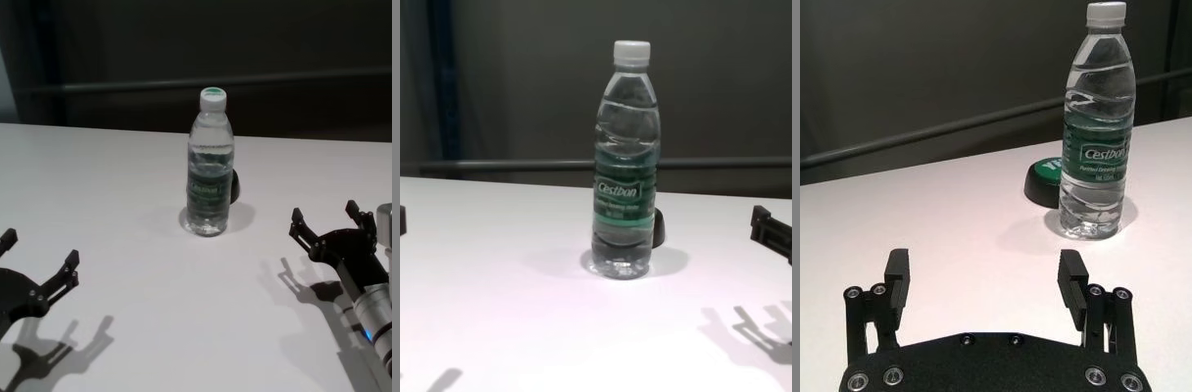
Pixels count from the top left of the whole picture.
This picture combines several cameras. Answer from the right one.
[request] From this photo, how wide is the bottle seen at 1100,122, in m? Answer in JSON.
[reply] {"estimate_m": 0.064}
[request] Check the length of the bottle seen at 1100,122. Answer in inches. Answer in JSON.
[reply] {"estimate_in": 9.3}
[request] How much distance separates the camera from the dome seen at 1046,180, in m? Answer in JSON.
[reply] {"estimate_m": 0.470}
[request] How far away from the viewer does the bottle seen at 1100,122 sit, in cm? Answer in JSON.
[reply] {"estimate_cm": 35.8}
